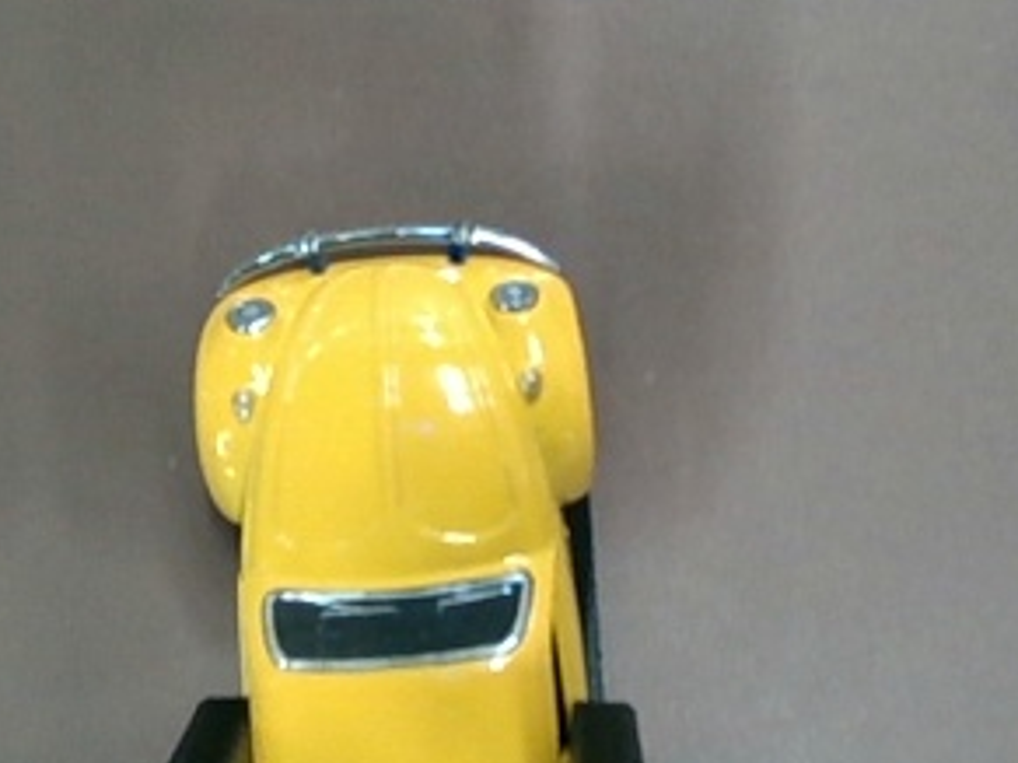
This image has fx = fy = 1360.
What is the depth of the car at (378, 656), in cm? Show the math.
Real size ≈ 4.0 cm
Edge pixels: (243, 661), (593, 650)
Size in the image = √((593 - 243)² + (661 - 650)²) = 350 px
Depth = focal length · real size / size in the image = 1360 · 4.0 / 350 = 15.5 cm
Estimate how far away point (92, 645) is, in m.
0.180
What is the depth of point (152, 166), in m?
0.171
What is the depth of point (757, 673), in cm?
18.1
